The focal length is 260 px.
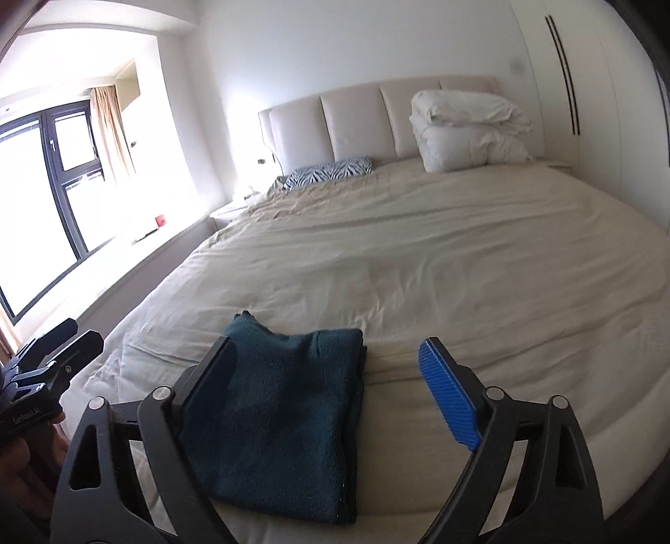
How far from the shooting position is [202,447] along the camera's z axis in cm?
24.4

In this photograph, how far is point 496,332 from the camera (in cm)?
31.3

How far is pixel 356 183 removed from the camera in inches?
52.93

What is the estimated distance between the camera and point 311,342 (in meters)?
0.371

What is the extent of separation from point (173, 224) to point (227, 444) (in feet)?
7.519

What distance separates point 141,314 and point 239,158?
192.5 centimetres

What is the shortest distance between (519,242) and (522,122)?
1.015 meters

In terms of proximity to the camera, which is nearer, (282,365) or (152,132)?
(282,365)

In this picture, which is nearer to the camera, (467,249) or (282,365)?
(282,365)

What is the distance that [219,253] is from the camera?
0.875 metres

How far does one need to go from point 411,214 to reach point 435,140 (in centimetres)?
67.5

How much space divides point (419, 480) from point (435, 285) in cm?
34.0

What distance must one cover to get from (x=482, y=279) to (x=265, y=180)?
2.110 metres

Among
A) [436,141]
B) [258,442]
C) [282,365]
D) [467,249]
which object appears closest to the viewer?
[258,442]

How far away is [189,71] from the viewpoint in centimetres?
167.6

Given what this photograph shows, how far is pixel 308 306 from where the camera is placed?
490 millimetres

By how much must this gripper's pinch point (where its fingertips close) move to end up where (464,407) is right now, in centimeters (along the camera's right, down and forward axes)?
(4.4, 0.9, -6.1)

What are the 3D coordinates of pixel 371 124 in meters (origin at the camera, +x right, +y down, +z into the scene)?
(0.308, -1.045, 1.639)

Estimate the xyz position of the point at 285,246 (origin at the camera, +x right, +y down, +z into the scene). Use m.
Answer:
(-0.132, -0.071, 0.787)

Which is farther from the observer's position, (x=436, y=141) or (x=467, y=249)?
(x=436, y=141)

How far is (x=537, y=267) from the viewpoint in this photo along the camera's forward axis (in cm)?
39.7

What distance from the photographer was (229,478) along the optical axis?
20.6 centimetres

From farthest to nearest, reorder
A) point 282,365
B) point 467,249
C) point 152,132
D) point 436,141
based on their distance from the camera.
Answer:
point 152,132
point 436,141
point 467,249
point 282,365

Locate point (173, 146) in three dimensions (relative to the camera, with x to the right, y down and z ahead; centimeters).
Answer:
(-137.2, -109.0, 179.8)

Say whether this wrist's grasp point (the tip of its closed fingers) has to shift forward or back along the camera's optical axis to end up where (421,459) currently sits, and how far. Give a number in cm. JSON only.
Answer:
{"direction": "forward", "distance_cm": 7.0}

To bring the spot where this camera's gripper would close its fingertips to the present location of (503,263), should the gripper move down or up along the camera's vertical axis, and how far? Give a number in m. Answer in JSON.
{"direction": "up", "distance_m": 0.049}

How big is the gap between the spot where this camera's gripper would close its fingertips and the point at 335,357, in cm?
22.3
